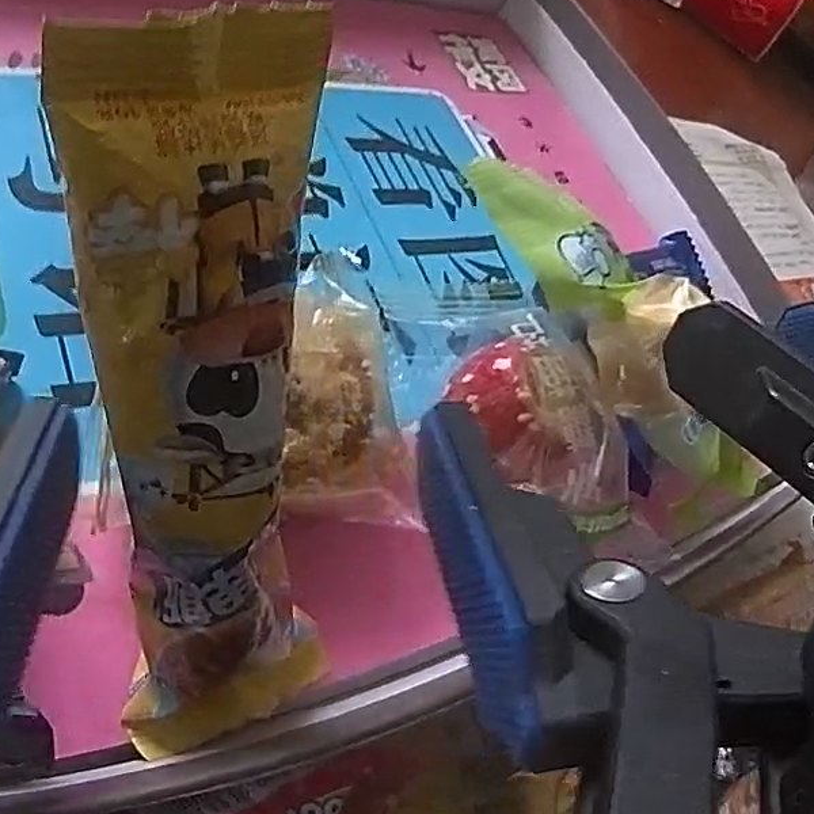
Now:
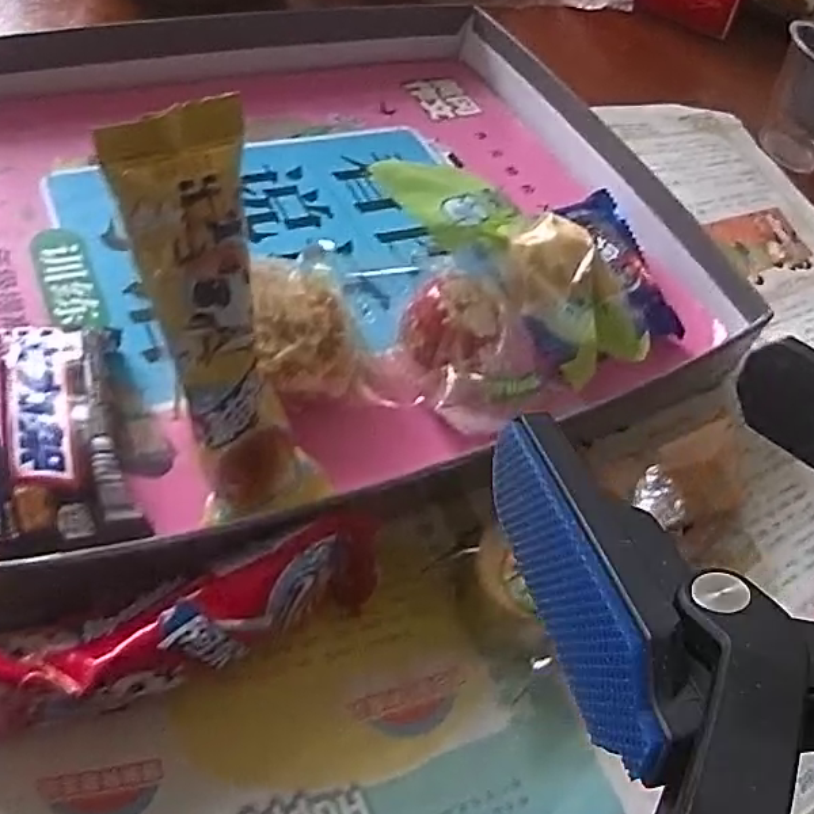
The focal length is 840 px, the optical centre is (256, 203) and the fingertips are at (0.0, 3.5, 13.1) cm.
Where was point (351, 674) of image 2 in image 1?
out of view
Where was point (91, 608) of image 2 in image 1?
out of view
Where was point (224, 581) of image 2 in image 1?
out of view
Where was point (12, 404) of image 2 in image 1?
out of view
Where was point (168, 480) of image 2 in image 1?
[73, 622]
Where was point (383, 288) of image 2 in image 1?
[411, 331]
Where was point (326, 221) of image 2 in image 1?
[335, 210]
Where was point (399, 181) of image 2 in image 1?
[502, 196]
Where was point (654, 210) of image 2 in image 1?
[732, 270]
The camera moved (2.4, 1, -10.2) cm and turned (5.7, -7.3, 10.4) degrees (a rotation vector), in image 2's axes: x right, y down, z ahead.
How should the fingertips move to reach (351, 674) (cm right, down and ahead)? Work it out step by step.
In image 1: out of view, so can't triangulate
Depth ~ 19.7 cm
Right of the camera ~ 2.5 cm
Down from the camera ~ 12.5 cm
From the fingertips = (right, down, depth) - fingertips = (2.5, 12.5, 19.7) - (0.0, 3.5, 13.1) = (2.5, 9.0, 6.6) cm
Between the fingers? no
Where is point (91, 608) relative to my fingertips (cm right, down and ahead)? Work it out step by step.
In image 1: out of view, so can't triangulate
Depth ~ 18.4 cm
Right of the camera ~ -4.0 cm
Down from the camera ~ 9.8 cm
From the fingertips = (right, down, depth) - fingertips = (-4.0, 9.8, 18.4) - (0.0, 3.5, 13.1) = (-4.0, 6.3, 5.3) cm
Between the fingers? no
